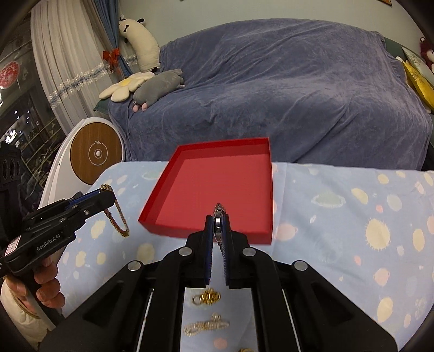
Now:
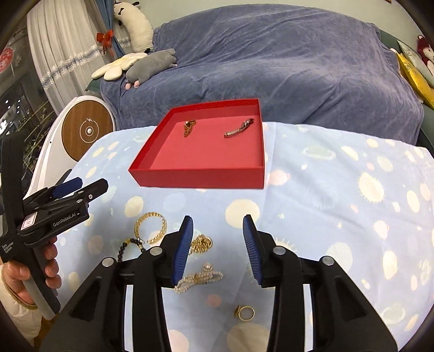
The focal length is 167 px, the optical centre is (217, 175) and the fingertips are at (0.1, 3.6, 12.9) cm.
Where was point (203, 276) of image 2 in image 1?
[211, 325]
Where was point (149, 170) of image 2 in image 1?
[159, 224]
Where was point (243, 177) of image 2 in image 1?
[251, 232]
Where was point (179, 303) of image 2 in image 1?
[189, 343]
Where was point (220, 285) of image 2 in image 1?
[226, 332]
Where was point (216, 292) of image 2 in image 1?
[223, 337]
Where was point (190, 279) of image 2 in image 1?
[199, 327]
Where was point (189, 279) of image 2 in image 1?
[199, 327]
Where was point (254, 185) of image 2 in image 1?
[262, 240]
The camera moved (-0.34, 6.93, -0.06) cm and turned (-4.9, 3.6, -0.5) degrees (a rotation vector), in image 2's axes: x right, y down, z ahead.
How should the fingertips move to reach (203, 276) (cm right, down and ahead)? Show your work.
In image 1: (211, 325)
Lens distortion: too large to triangulate
Estimated depth ~ 18.0 cm
Right of the camera ~ -1.7 cm
Down from the camera ~ 12.5 cm
Offset = (right, down, depth) - fingertips = (-1.7, 12.5, 18.0) - (0.1, 3.6, 12.9) = (-1.8, 8.9, 5.1) cm
Would the fingertips close on that exact spot? no
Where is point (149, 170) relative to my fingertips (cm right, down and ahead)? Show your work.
In image 1: (159, 224)
Lens distortion: too large to triangulate
Estimated depth ~ 26.7 cm
Right of the camera ~ -11.4 cm
Down from the camera ~ -0.8 cm
Offset = (right, down, depth) - fingertips = (-11.4, -0.8, 26.7) - (0.1, 3.6, 12.9) = (-11.5, -4.4, 13.8) cm
Would the fingertips close on that exact spot? no
